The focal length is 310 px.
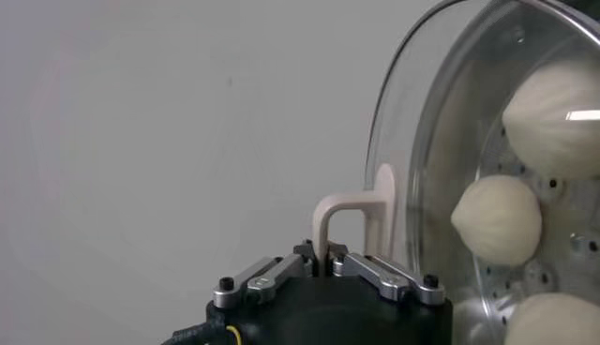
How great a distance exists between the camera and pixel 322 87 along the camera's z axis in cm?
48.8

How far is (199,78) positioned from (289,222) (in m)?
0.272

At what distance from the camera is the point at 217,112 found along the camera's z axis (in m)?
0.492

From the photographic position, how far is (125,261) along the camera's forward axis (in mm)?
502

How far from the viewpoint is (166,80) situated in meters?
0.489

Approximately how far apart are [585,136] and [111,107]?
572 mm

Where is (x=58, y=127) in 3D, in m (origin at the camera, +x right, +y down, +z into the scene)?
(-0.395, -0.078, 0.492)

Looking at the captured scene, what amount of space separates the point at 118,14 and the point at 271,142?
31.5cm

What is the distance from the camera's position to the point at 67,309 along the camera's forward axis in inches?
19.79

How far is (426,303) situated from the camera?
0.156m

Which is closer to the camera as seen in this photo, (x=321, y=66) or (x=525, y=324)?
(x=525, y=324)

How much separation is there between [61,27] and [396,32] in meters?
0.529

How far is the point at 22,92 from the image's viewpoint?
1.609 feet

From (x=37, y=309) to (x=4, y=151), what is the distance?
10.40 inches

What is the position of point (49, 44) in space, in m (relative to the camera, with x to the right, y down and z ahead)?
(-0.405, -0.208, 0.486)

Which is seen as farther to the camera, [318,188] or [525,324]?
[318,188]

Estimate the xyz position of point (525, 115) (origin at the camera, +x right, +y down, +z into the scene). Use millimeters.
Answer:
(142, -38, 194)

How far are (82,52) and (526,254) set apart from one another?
0.637 meters

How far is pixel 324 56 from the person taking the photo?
484 mm

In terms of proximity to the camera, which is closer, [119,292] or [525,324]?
[525,324]

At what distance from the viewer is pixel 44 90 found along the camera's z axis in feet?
1.607
